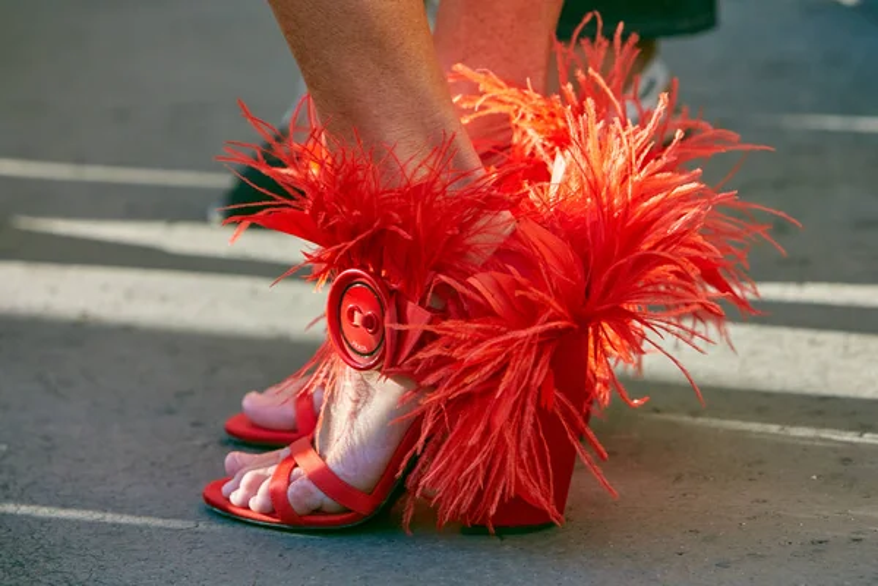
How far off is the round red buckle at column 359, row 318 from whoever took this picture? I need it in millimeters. I'd say 1074 mm.
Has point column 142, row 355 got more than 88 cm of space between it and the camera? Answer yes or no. yes
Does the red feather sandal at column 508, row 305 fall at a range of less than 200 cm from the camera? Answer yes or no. yes
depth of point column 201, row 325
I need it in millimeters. Its depth is about 1440 mm.
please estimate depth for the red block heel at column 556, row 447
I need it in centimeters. Its depth is about 107.6 cm.
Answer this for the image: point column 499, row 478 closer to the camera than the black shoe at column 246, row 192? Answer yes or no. yes
